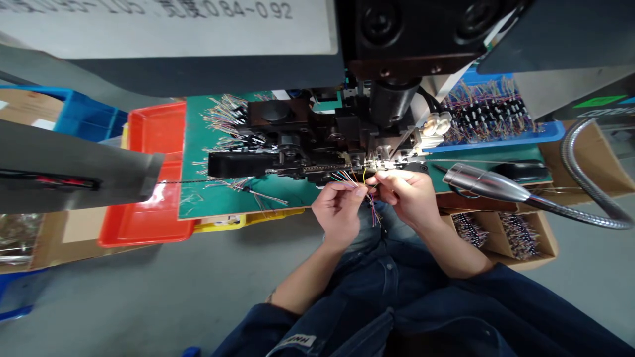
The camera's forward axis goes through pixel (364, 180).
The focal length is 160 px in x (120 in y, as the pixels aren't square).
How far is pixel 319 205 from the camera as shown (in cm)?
22.8

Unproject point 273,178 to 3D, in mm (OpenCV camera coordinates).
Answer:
(-197, -7, 340)

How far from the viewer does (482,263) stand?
0.281 m

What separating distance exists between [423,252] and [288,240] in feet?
2.998

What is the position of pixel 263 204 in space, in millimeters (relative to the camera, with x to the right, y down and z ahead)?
(-210, 65, 327)

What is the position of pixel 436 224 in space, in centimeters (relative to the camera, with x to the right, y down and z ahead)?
(10.7, 8.4, 22.8)

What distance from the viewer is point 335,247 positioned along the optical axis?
24.2cm

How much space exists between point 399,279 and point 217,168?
39.2 cm

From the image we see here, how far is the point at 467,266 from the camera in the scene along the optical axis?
0.888ft

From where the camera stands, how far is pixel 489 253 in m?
0.933

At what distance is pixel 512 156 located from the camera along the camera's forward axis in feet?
1.186

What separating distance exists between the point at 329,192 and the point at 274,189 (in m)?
0.174

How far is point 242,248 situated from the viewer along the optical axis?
104.0cm

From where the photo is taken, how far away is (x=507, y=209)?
0.500 metres

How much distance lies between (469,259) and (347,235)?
222mm

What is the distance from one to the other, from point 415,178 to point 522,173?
0.302 m

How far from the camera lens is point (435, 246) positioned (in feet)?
0.870

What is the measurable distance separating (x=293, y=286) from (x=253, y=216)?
409 mm

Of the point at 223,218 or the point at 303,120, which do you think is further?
the point at 223,218
